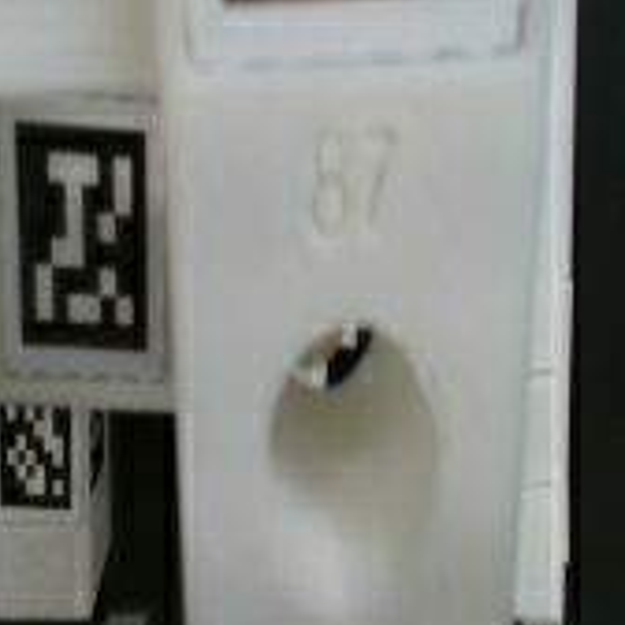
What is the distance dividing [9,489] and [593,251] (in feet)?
0.620

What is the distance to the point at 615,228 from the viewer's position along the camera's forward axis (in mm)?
204

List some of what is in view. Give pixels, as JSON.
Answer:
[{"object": "slab", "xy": [370, 273]}]

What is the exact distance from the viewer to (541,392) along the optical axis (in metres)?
0.178

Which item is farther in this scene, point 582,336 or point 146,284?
point 582,336

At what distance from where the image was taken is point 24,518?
163mm

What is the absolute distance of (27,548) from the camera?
164mm

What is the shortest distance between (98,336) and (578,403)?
17.4 cm

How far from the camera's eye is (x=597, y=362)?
209 millimetres

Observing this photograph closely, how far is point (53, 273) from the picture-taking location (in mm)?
90

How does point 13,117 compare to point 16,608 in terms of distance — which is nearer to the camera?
point 13,117

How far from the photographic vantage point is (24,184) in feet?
0.290

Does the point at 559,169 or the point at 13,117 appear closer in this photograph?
the point at 13,117

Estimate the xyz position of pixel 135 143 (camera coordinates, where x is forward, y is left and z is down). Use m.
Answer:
(0.090, 0.027, -0.015)

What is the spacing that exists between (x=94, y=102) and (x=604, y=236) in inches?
6.87

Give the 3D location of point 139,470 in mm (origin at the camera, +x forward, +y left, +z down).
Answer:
(197, 59, 30)

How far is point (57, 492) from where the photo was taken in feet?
0.537

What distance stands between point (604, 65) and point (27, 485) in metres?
0.192
